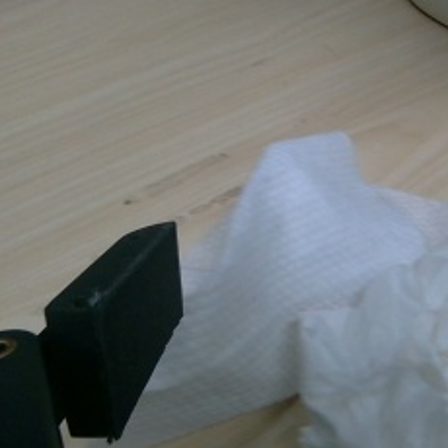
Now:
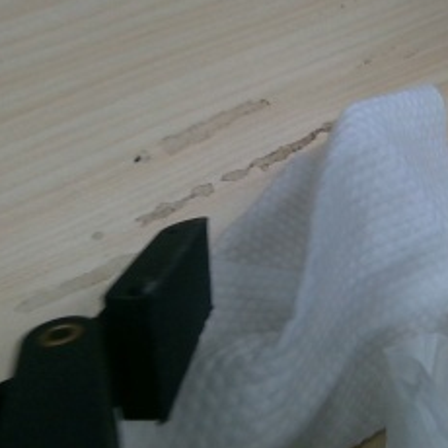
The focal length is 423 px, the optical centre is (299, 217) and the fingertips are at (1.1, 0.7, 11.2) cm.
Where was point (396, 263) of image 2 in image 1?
[309, 254]
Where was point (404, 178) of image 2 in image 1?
[310, 192]
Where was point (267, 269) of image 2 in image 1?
[217, 272]
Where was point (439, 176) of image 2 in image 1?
[345, 192]
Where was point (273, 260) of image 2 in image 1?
[223, 263]
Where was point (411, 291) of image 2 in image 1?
[324, 274]
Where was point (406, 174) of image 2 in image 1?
[311, 189]
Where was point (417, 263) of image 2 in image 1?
[326, 254]
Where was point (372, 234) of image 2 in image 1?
[288, 232]
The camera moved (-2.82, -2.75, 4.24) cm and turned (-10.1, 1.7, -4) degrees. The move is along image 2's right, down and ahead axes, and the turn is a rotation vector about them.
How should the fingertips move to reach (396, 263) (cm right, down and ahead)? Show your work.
Match in image 1: (309, 254)
Lens distortion: small
Corrected for the turn = (309, 254) rotated by (10.1, -1.7, 4) degrees = (296, 179)
Parallax in x = 296 - 396 = -100 px
Pixels from centre = 296 - 299 = -3 px
Depth = (focal length * move right - pixels from centre * move ahead) / parallax = (423 * (-2.82) - (-3) * 4.24) / (-100) = (-1192.86 - (-12.72)) / (-100) = -1180.14 / (-100) = 11.8 cm
Right of the camera = (x - centre x) * depth / focal length = (396 - 299) * 11.8 / 423 = 2.7 cm
Down from the camera = (y - centre y) * depth / focal length = (263 - 217) * 11.8 / 423 = 1.3 cm
Offset = (right, down, depth) - fingertips = (2.7, 1.3, 11.8) - (1.1, 0.7, 11.2) = (1.6, 0.6, 0.6) cm
Would closing now pinch that exact spot? yes
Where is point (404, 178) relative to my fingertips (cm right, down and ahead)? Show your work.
Match in image 1: (310, 192)
Lens distortion: small
Corrected for the turn = (310, 192) rotated by (10.1, -1.7, 4) degrees = (302, 116)
Parallax in x = 302 - 404 = -102 px
Pixels from centre = 302 - 299 = 3 px
Depth = (focal length * move right - pixels from centre * move ahead) / parallax = (423 * (-2.82) - 3 * 4.24) / (-102) = (-1192.86 - 12.72) / (-102) = -1205.58 / (-102) = 11.8 cm
Right of the camera = (x - centre x) * depth / focal length = (404 - 299) * 11.8 / 423 = 2.9 cm
Down from the camera = (y - centre y) * depth / focal length = (178 - 217) * 11.8 / 423 = -1.1 cm
Offset = (right, down, depth) - fingertips = (2.9, -1.1, 11.8) - (1.1, 0.7, 11.2) = (1.8, -1.8, 0.6) cm
Would closing now pinch that exact spot? maybe
